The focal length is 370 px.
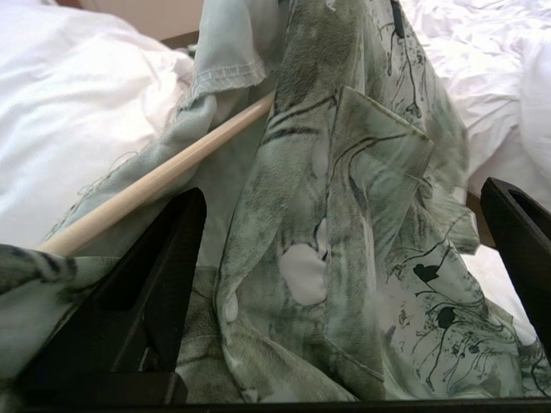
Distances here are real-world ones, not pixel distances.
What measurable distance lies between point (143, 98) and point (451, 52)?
2.795 feet

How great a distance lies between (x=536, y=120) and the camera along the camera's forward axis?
0.764 metres

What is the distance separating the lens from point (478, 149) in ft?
2.885

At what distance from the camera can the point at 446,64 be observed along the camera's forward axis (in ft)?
3.284

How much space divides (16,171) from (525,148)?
1012mm

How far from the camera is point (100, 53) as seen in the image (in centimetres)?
88.1

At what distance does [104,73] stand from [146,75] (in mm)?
112

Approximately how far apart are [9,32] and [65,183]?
0.339 meters

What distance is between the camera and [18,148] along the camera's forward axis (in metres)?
0.672

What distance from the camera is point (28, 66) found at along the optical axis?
29.58 inches

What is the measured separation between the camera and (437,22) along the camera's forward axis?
47.79 inches

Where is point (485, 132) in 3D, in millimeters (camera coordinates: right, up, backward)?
(507, 180, -856)

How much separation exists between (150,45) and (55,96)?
40.9cm

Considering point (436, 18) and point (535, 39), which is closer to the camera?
point (535, 39)

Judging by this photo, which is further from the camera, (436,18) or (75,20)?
(436,18)

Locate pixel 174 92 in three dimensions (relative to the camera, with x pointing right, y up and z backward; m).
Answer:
(-0.242, 0.276, -0.934)

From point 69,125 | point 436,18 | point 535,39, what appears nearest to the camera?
point 69,125

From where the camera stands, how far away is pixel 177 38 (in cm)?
167.4

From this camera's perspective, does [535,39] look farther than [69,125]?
Yes

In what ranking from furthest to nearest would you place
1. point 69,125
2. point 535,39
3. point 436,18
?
point 436,18 → point 535,39 → point 69,125

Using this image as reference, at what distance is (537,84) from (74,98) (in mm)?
967

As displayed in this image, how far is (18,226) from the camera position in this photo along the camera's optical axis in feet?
2.219

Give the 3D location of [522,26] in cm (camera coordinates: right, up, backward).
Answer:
(72.9, 53.5, -103.8)
